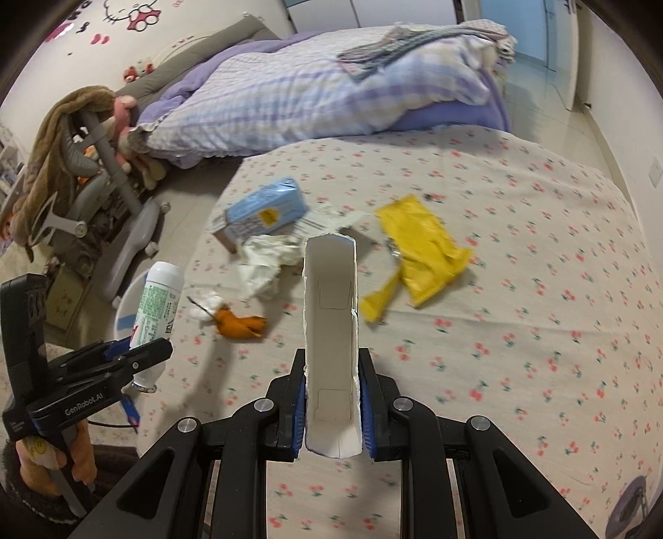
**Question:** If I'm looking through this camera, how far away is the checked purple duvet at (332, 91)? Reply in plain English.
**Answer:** That's 34.4 centimeters.

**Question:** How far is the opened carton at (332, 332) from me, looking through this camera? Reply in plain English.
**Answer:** I'd estimate 9.6 centimeters.

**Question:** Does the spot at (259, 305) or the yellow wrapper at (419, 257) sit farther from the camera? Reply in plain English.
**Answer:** The spot at (259, 305) sits farther back.

